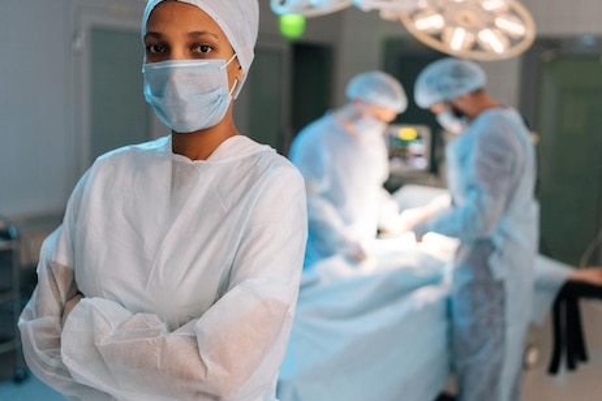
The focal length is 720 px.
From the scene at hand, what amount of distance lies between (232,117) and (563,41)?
4.45 m

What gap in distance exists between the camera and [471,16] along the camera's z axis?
2469 mm

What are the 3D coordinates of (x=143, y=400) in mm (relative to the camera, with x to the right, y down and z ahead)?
(-181, 231, 836)

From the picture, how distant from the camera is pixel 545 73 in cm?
508

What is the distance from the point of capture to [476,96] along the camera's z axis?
262 cm

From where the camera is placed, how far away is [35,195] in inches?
120

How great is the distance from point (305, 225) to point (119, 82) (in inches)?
78.8

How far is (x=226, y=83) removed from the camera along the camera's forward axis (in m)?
0.92

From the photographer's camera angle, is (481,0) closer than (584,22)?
Yes

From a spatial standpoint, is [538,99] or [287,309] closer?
[287,309]

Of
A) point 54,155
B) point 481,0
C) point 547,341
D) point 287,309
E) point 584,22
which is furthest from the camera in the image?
point 584,22

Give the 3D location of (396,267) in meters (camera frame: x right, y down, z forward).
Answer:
(0.36, 0.25, 2.67)

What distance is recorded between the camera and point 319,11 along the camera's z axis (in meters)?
2.28

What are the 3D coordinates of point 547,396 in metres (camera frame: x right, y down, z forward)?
(1.13, 0.90, 3.29)

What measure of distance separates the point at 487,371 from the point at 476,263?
383 millimetres

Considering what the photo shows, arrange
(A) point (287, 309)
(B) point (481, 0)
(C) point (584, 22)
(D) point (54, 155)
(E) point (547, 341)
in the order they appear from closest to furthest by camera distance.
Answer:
(A) point (287, 309)
(B) point (481, 0)
(D) point (54, 155)
(E) point (547, 341)
(C) point (584, 22)

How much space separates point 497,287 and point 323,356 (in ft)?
2.68

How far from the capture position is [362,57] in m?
5.70

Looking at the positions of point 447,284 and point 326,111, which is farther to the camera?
point 326,111

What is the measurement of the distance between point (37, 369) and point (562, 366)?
8.05 ft

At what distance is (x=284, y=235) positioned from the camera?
35.0 inches

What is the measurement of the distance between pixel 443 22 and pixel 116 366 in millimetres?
2027

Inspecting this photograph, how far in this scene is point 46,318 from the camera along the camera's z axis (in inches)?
35.7
